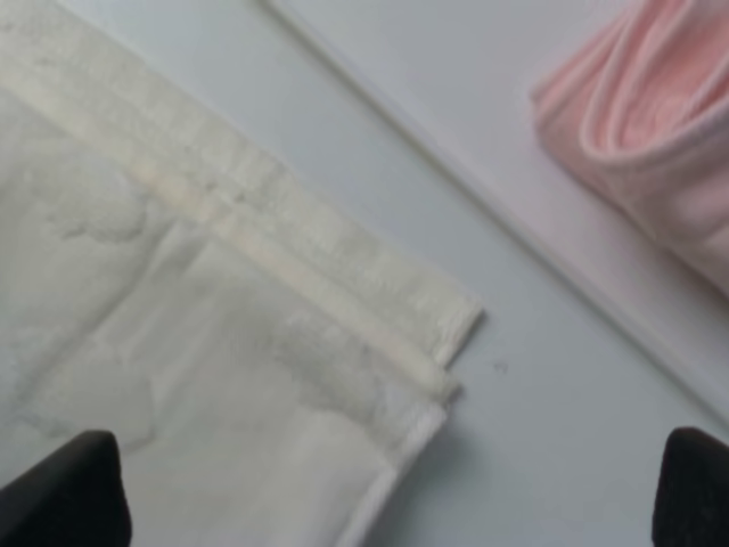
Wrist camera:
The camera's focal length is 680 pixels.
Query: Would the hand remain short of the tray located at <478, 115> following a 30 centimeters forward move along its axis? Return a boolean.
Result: False
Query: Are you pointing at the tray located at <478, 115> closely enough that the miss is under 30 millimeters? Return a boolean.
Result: False
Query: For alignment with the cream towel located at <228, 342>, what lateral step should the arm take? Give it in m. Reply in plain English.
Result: The side offset from the fingertips to the cream towel located at <228, 342> works out to 0.048 meters left.
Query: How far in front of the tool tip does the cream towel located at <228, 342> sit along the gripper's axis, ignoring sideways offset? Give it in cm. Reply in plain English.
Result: Measured along the approach axis, the fingertips are short of the cream towel located at <228, 342> by 9.7 centimeters.
